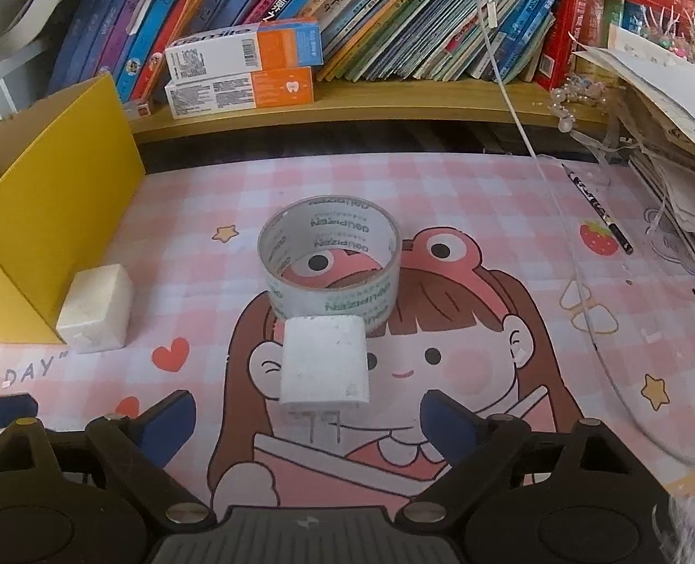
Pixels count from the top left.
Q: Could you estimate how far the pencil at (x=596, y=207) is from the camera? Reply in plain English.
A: Maybe 32 centimetres.
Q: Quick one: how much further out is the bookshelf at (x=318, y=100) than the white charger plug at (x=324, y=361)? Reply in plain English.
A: 18 centimetres.
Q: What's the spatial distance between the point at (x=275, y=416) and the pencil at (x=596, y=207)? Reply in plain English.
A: Somewhere around 32 centimetres.
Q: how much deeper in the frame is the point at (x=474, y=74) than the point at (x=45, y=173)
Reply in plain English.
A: The gap is 20 centimetres.
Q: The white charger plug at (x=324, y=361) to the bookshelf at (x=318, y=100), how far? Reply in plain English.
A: About 28 centimetres, straight-line.
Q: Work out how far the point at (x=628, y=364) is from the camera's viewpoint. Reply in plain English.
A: I'd say 22 centimetres.
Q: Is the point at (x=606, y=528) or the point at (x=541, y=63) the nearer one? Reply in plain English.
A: The point at (x=606, y=528) is nearer the lens.
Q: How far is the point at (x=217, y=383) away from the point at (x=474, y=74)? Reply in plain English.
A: 42 centimetres
